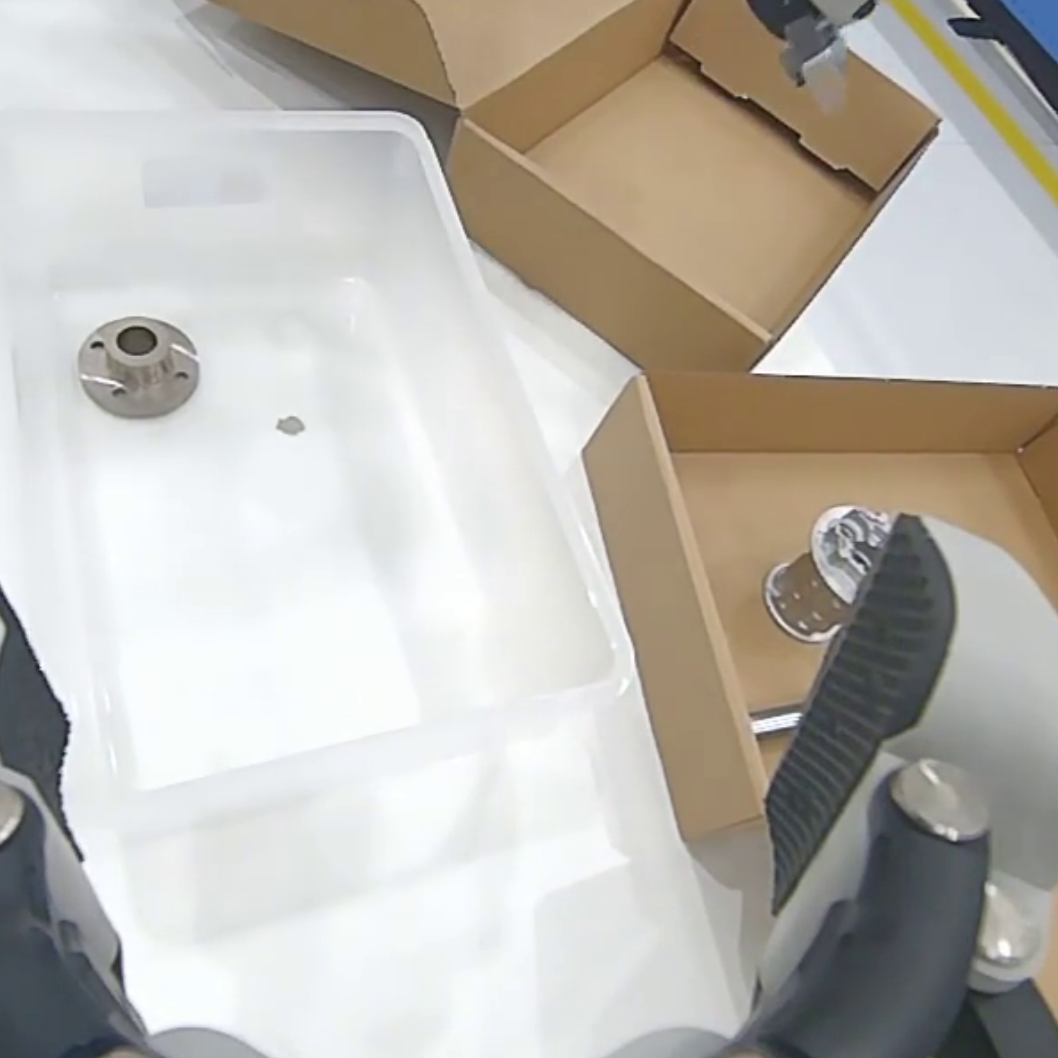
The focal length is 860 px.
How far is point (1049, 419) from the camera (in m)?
0.54
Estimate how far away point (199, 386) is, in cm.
40.7
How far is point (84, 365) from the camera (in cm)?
38.5
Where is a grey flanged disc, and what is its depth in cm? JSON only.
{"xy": [140, 374], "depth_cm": 38.9}
